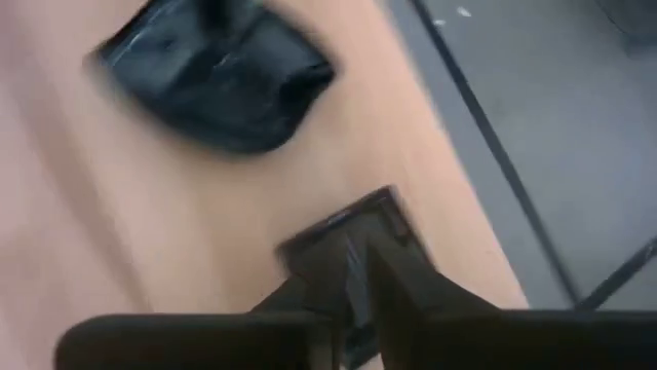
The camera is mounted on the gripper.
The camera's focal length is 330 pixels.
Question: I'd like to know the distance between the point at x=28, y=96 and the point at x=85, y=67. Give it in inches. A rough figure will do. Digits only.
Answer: 2

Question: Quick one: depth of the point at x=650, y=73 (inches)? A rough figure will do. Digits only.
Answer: 73

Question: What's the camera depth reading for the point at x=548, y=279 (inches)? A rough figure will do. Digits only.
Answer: 56

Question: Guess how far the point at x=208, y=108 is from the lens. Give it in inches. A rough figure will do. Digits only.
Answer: 6

